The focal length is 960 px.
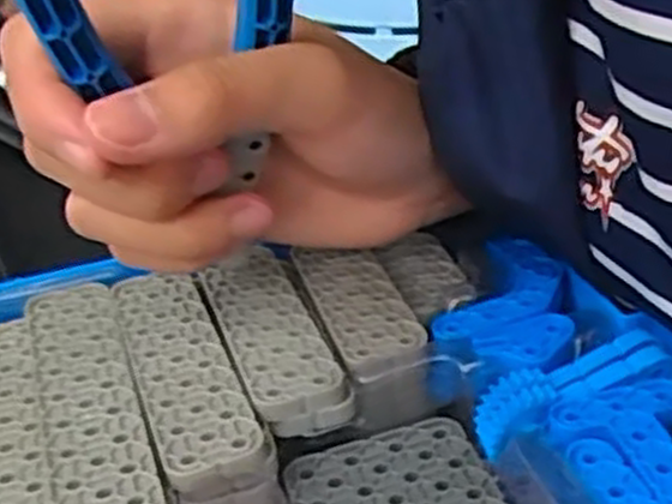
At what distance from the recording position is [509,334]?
10.69 inches

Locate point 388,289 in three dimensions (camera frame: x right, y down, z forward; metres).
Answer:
(0.017, 0.012, 0.301)

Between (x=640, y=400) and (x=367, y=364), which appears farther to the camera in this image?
(x=367, y=364)

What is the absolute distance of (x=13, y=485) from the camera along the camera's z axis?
252mm

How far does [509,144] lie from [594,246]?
38 mm

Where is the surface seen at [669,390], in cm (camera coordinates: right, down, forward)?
(8.8, 3.6, 24.2)

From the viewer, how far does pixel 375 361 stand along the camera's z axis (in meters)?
0.271

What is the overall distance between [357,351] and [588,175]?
81 mm

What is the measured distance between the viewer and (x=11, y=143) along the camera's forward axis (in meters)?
1.585

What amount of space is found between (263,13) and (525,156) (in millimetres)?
76

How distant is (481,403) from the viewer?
0.836ft

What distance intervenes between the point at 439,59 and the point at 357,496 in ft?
0.408

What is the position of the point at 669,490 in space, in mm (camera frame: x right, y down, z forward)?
(77, 55, 211)

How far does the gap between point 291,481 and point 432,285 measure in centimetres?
8.9

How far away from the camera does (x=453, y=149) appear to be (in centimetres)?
27.2

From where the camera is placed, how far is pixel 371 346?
27.7cm

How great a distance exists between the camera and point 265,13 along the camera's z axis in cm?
24.2

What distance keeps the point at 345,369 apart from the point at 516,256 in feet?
0.246

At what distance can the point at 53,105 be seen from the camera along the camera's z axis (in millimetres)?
235
